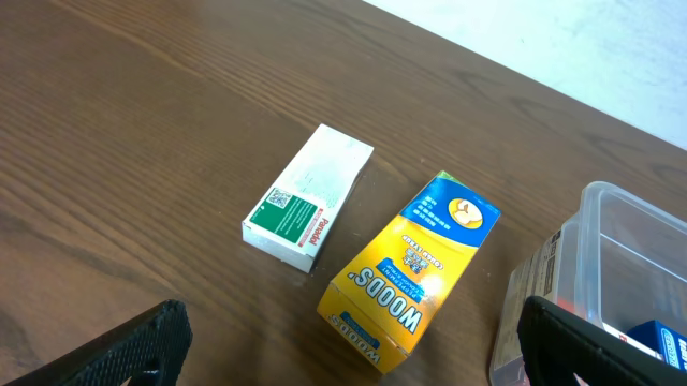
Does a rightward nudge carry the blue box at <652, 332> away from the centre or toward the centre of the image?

away from the centre

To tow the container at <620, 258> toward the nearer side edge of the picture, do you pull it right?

yes

